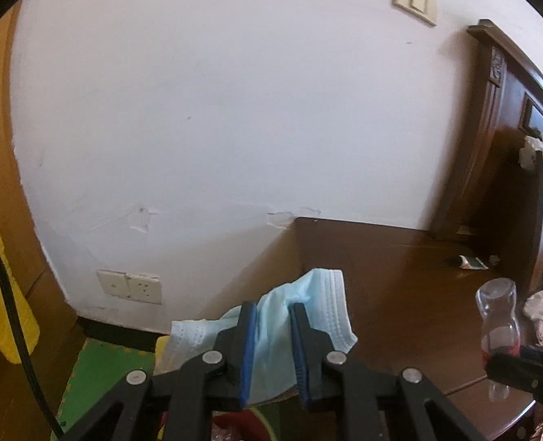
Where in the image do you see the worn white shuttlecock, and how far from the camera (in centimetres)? Worn white shuttlecock not visible
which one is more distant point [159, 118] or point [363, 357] point [159, 118]
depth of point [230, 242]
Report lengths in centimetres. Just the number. 46.5
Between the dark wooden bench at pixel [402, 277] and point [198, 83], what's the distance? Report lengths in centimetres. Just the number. 42.4
